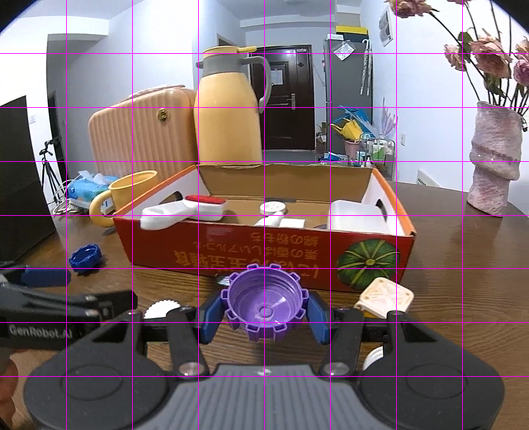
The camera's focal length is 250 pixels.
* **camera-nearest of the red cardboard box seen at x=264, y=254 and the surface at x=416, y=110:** The red cardboard box seen at x=264, y=254
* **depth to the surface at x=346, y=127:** 2.32 metres
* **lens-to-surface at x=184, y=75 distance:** 2.19 metres
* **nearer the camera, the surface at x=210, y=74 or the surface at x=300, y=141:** The surface at x=210, y=74
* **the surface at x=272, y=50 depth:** 3.53 metres
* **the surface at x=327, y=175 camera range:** 0.39 metres
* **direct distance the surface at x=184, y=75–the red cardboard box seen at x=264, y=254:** 2.83 metres
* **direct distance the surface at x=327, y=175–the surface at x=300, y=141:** 4.28 metres
